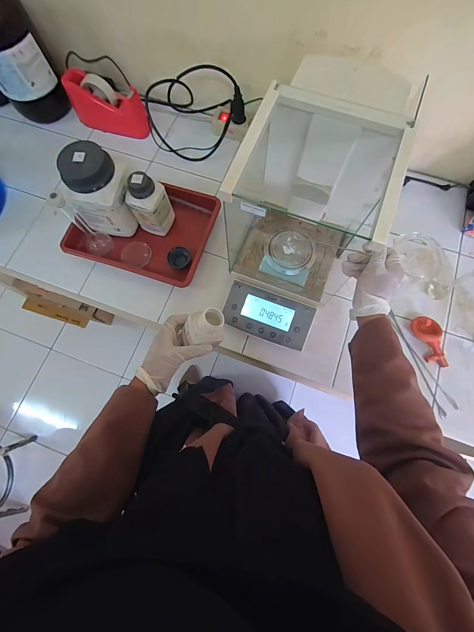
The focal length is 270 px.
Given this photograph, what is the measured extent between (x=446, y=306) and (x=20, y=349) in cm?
193.4

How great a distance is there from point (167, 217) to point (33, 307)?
1.07 metres

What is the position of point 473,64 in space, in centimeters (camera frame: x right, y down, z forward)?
(46.5, -49.6, 53.7)

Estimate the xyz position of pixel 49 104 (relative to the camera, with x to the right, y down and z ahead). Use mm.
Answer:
(-521, -587, 759)

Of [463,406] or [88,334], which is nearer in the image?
[463,406]

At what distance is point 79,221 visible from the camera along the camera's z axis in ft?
1.92

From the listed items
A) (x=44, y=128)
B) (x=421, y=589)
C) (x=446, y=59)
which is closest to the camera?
(x=421, y=589)

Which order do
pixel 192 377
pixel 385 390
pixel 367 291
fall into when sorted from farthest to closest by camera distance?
pixel 192 377, pixel 367 291, pixel 385 390

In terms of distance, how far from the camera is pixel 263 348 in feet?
1.94

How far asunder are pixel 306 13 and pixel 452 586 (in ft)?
2.66

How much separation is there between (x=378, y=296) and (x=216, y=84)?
28.13 inches

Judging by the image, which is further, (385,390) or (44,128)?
(44,128)

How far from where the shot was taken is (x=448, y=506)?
0.25 meters

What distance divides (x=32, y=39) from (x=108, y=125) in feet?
0.69

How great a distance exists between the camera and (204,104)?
0.77m

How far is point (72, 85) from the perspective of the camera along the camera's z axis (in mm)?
702

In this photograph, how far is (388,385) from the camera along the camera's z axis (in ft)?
1.22

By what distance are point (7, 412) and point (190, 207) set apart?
164.7 centimetres

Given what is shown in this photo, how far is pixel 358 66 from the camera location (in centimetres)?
47.2

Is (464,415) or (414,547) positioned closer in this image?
(414,547)

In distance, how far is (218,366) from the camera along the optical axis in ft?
4.45

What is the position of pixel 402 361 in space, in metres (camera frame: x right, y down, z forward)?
(0.230, 0.063, 0.380)

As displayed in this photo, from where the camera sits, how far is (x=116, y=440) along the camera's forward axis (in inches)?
13.96
